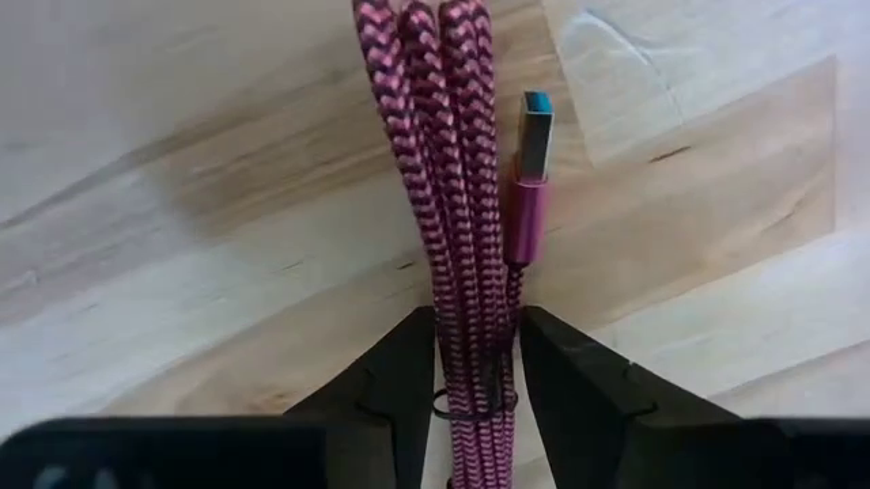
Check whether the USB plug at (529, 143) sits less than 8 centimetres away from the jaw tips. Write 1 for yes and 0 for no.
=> 1
